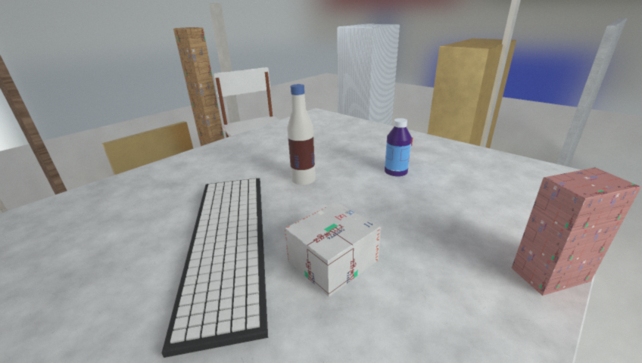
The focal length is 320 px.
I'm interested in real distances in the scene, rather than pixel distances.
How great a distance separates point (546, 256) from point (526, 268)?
0.045 metres

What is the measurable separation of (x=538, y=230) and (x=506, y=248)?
0.114 m

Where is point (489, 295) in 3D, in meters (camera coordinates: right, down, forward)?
(0.248, 0.168, 0.466)

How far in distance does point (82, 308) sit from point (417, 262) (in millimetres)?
520

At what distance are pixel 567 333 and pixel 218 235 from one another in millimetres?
546

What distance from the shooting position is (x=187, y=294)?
0.465 m

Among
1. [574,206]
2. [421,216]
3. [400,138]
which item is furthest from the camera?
[400,138]

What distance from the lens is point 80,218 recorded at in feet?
2.220

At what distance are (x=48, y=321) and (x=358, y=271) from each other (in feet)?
1.488

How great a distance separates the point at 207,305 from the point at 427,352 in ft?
0.982

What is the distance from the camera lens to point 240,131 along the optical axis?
2.348 meters

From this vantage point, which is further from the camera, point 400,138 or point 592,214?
point 400,138

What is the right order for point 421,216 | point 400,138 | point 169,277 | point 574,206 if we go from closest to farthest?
point 574,206 < point 169,277 < point 421,216 < point 400,138

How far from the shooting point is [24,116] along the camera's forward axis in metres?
1.562

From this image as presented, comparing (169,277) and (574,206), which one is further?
(169,277)

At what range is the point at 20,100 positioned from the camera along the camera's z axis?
1.535m

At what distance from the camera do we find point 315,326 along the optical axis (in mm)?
430

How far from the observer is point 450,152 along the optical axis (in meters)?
0.910

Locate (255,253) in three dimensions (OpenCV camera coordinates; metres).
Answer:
(-0.111, 0.122, 0.536)

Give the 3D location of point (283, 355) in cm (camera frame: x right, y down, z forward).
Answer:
(-4.7, 21.8, 39.5)

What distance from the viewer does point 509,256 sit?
1.753ft

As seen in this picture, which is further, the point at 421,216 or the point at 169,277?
the point at 421,216

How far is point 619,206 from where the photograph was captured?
0.407m
